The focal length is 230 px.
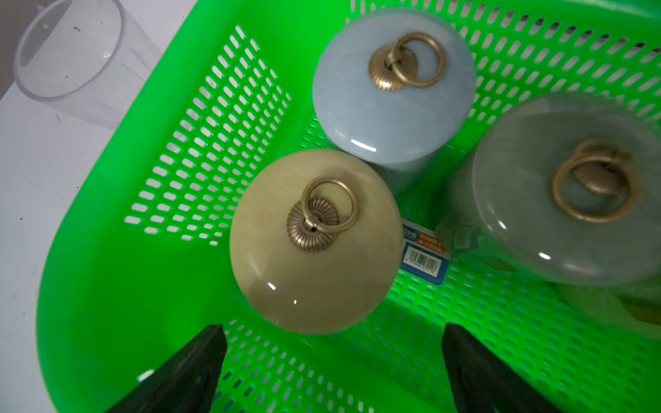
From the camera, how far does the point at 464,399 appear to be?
77 mm

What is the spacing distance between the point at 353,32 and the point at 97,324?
0.559 feet

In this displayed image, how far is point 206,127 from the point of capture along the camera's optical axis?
141 millimetres

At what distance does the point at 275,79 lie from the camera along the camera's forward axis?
6.85 inches

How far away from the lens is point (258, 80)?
0.162 meters

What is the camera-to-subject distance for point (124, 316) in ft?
0.367

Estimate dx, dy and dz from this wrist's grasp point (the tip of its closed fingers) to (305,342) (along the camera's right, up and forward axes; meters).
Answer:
(-0.019, -0.042, 0.072)

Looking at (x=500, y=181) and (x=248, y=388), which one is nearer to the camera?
(x=500, y=181)

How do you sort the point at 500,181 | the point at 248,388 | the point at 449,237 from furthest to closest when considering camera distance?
1. the point at 449,237
2. the point at 248,388
3. the point at 500,181

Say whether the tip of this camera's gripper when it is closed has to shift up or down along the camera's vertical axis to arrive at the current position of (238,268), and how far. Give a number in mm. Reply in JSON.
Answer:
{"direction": "up", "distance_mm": 26}

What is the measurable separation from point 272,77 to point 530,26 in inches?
6.15

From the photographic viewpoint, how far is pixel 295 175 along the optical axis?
0.331 ft

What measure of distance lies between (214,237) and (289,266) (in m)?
0.106

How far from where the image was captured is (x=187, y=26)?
117mm

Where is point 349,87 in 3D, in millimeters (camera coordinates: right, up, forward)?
(9, 50, 105)

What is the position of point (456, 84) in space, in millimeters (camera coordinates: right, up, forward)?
(53, 48, 98)

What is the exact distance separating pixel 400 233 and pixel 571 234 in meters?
0.059

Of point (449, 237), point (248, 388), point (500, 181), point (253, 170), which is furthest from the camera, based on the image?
point (253, 170)

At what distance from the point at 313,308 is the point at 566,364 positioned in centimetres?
17.9

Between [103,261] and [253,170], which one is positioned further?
[253,170]

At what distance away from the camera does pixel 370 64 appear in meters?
0.104

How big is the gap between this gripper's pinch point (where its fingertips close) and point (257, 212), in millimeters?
58

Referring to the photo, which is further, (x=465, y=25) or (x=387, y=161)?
(x=465, y=25)

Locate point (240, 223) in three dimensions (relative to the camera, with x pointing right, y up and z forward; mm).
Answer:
(-40, -8, 102)

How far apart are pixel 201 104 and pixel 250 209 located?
0.079m

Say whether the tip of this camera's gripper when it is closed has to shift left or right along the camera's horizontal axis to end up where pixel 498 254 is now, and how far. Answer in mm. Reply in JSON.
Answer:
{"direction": "right", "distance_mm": 76}

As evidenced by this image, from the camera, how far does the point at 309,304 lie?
0.090 metres
